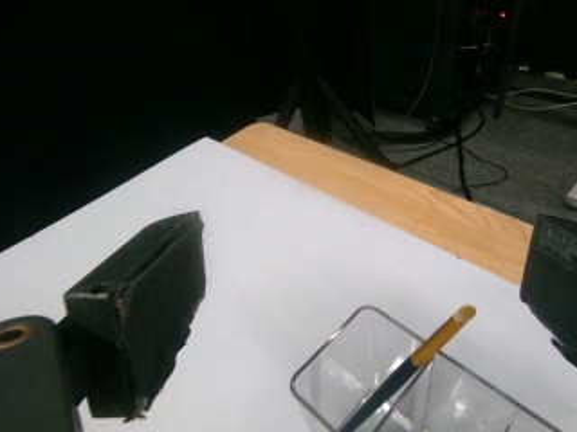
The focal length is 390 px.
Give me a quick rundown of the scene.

A wrist or gripper camera looks over a table with a white surface and a bare wood-look edge. A clear divided container sits near the bottom with a dark and yellow-orange stick in it, and dark gripper fingers show at the left and right. The background is mostly dark, with black cables on a grey floor.

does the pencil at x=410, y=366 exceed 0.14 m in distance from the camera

yes

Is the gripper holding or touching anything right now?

No, the gripper is open and doesn't appear to be holding or touching anything.

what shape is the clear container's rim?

Rectangular with rounded corners

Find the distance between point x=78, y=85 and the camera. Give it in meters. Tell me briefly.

Roughly 1.10 m from the viewpoint.

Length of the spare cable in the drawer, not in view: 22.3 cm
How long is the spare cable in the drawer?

The spare cable in the drawer is 22.3 cm long.

